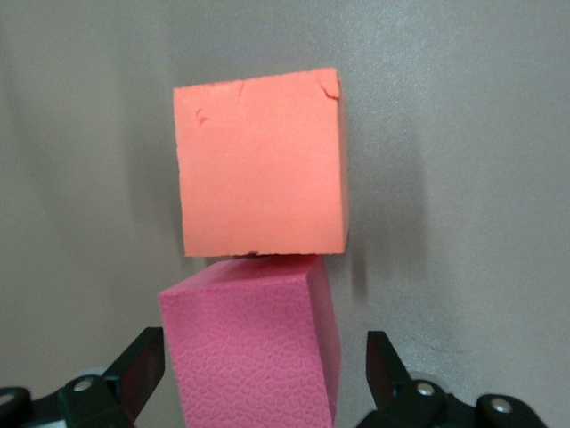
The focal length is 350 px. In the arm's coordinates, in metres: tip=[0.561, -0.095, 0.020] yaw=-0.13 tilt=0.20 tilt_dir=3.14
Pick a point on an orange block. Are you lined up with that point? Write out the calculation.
Orange block: at (262, 142)
Spot straight below the gripper: (266, 348)
Error right in the picture ≈ 0.010 m
Error up in the picture ≈ 0.093 m
Picture right, in the arm's axes = (cos(yaw), sin(yaw)) = (cos(-0.13), sin(-0.13)) = (0.992, -0.130)
Picture up, in the arm's axes = (-sin(yaw), cos(yaw)) = (0.130, 0.992)
Move = error right * picture right + error up * picture up = 0.010 * (0.992, -0.130) + 0.093 * (0.130, 0.992) = (0.022, 0.091) m
Goal = tip + move = (0.561, -0.095) + (0.022, 0.091) = (0.583, -0.004) m
Length of the move = sqrt(0.022^2 + 0.091^2) = 0.094 m
Lined up (within 0.02 m)? 0.094 >= 0.02, so no
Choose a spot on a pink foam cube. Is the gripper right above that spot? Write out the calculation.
Pink foam cube: at (250, 325)
Spot straight below the gripper: (266, 348)
Error right in the picture ≈ 0.004 m
Error up in the picture ≈ 0.026 m
Picture right, in the arm's axes = (cos(yaw), sin(yaw)) = (cos(-0.13), sin(-0.13)) = (0.992, -0.130)
Picture up, in the arm's axes = (-sin(yaw), cos(yaw)) = (0.130, 0.992)
Move = error right * picture right + error up * picture up = 0.004 * (0.992, -0.130) + 0.026 * (0.130, 0.992) = (0.007, 0.025) m
Goal = tip + move = (0.561, -0.095) + (0.007, 0.025) = (0.568, -0.070) m
Length of the move = sqrt(0.007^2 + 0.025^2) = 0.026 m
Lined up (within 0.02 m)? 0.026 >= 0.02, so no
